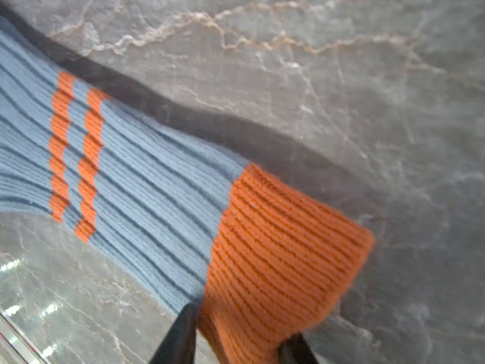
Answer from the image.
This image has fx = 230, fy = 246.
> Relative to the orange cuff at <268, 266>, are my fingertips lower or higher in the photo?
The fingertips are lower in the photo.
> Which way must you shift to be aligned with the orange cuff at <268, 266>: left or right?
I'd say right.
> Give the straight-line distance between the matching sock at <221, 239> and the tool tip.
The fingertips are 1.3 in from the matching sock at <221, 239>.
